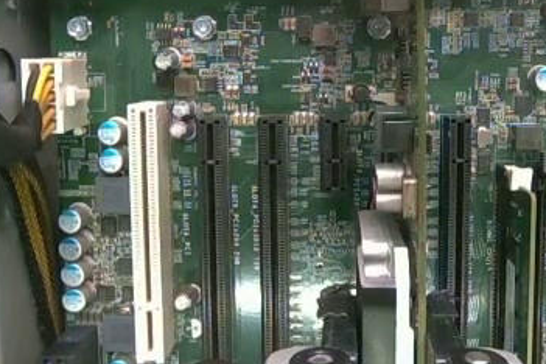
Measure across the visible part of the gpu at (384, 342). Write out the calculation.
Real size ~ 1.1 cm
Edges: (357, 343), (412, 342)
Size in pixels = sqrt((412 - 357)**2 + (343 - 342)**2) = 55 px
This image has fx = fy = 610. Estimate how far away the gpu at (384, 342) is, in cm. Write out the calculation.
Depth = focal length * real size / size in pixels = 610 * 1.1 / 55 = 12.2 cm
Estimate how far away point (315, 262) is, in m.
0.211
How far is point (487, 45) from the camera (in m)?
0.206
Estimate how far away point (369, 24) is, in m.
0.204
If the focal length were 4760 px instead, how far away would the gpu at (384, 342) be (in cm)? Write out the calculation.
Depth = focal length * real size / size in pixels = 4760 * 1.1 / 55 = 95.2 cm
